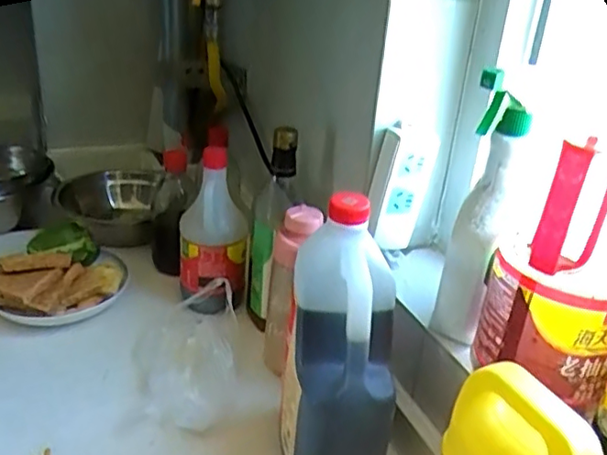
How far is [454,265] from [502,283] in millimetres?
66

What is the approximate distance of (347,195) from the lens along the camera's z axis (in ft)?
1.760

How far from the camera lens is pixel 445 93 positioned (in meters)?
0.662

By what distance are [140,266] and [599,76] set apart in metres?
0.695

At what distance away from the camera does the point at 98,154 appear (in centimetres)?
203.9

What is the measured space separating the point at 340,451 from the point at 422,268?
29.4 cm

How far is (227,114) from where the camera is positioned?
108.9 centimetres

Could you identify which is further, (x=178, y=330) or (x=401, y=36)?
(x=178, y=330)

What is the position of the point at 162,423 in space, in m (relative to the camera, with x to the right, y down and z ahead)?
(-0.142, 0.197, 0.616)

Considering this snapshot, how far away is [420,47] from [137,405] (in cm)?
47.3

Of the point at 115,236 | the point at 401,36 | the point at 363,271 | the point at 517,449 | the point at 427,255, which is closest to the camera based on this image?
the point at 517,449

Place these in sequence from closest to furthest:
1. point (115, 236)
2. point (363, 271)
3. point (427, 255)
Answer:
point (363, 271)
point (427, 255)
point (115, 236)

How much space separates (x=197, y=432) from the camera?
60.4cm

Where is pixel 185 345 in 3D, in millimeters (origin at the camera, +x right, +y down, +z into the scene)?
(-136, 136, 705)

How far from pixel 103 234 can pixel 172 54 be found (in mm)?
390

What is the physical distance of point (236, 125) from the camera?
1.080 metres

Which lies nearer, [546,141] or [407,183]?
[546,141]

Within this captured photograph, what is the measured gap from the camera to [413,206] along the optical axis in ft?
2.220

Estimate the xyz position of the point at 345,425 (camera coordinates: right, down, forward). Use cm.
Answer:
(3.4, 16.3, 50.4)

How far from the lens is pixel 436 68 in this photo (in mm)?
655

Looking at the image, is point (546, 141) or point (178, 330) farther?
point (178, 330)

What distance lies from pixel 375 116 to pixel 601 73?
25.3 cm

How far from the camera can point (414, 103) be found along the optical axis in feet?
2.171
